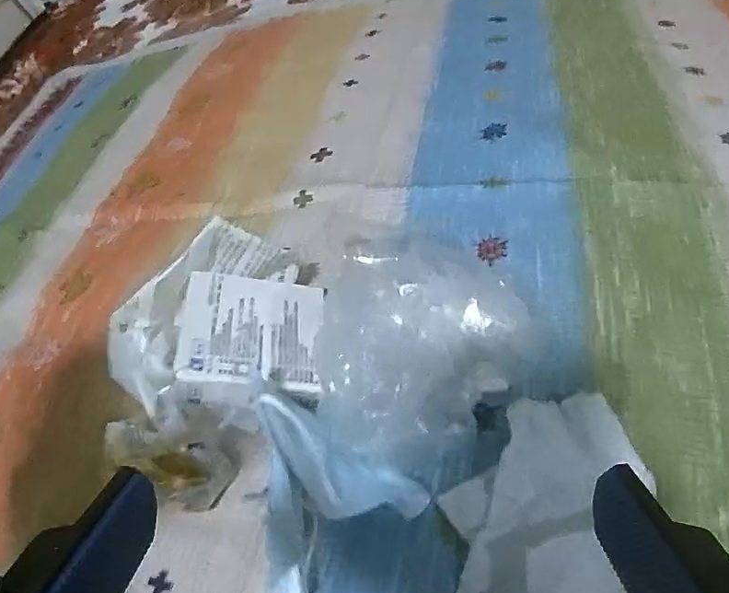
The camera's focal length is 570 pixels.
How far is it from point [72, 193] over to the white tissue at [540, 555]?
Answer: 22 inches
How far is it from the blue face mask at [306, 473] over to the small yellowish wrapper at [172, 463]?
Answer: 4 inches
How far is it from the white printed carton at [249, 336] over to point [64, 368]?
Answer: 7 inches
